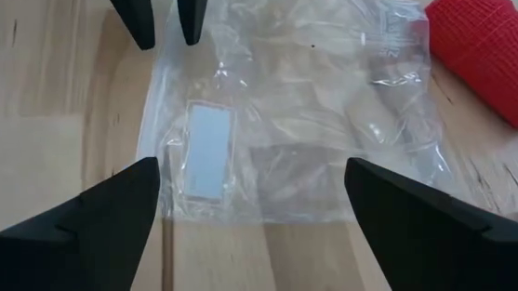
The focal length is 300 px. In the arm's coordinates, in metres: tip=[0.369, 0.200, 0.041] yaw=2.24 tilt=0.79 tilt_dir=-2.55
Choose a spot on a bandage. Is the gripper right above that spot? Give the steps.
Bandage: at (482, 42)
Spot straight below the gripper: (243, 193)
Error right in the image ≈ 0.146 m
Error up in the image ≈ 0.090 m
Image right, in the arm's axes = (cos(yaw), sin(yaw)) = (cos(2.24), sin(2.24)) = (-0.620, 0.784)
Image up, in the arm's axes = (-sin(yaw), cos(yaw)) = (-0.784, -0.620)
Move = error right × image right + error up × image up = 0.146 × (-0.620, 0.784) + 0.090 × (-0.784, -0.620) = (-0.161, 0.059) m
Target = tip + move = (0.369, 0.200) + (-0.161, 0.059) = (0.208, 0.259) m
Distance to move = √((-0.161)² + 0.059²) = 0.171 m
Lined up (within 0.02 m)? 0.171 ≥ 0.02, so no
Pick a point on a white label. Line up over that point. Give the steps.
White label: at (208, 151)
Spot straight below the gripper: (243, 193)
Error right in the image ≈ -0.017 m
Error up in the image ≈ 0.021 m
Image right, in the arm's axes = (cos(yaw), sin(yaw)) = (cos(2.24), sin(2.24)) = (-0.620, 0.784)
Image up, in the arm's axes = (-sin(yaw), cos(yaw)) = (-0.784, -0.620)
Move = error right × image right + error up × image up = -0.017 × (-0.620, 0.784) + 0.021 × (-0.784, -0.620) = (-0.006, -0.026) m
Target = tip + move = (0.369, 0.200) + (-0.006, -0.026) = (0.363, 0.174) m
Distance to move = √((-0.006)² + (-0.026)²) = 0.027 m
Lined up already (within 0.02 m)? 0.027 ≥ 0.02, so no
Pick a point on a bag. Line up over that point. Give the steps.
Bag: at (294, 114)
Spot straight below the gripper: (243, 193)
Error right in the image ≈ 0.030 m
Error up in the image ≈ 0.046 m
Image right, in the arm's axes = (cos(yaw), sin(yaw)) = (cos(2.24), sin(2.24)) = (-0.620, 0.784)
Image up, in the arm's axes = (-sin(yaw), cos(yaw)) = (-0.784, -0.620)
Move = error right × image right + error up × image up = 0.030 × (-0.620, 0.784) + 0.046 × (-0.784, -0.620) = (-0.055, -0.005) m
Target = tip + move = (0.369, 0.200) + (-0.055, -0.005) = (0.314, 0.195) m
Distance to move = √((-0.055)² + (-0.005)²) = 0.055 m
Lined up already (within 0.02 m)? 0.055 ≥ 0.02, so no
